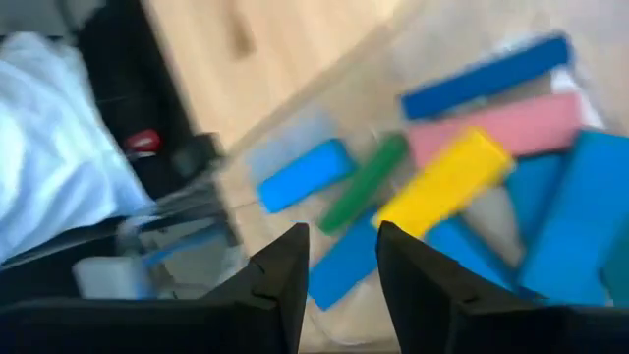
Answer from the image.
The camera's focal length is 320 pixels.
Operator: Before I do anything, I need to know how wide the cyan block at (324, 166) is.
Robot: Something like 25 mm.
Operator: To pick up the green bar at (370, 176), how wide is it across?
Robot: About 17 mm.
Operator: Depth estimate for the pink bar at (534, 126), please.
Robot: I'd say 144 mm.
Operator: What's the physical length of the green bar at (370, 176)?
Robot: Maybe 80 mm.
Operator: Compare the depth of the cyan block at (324, 166) and the yellow block at (473, 163). Which is farther?
Robot: The cyan block is deeper.
Operator: The green bar at (370, 176) — depth?
Robot: About 197 mm from the camera.
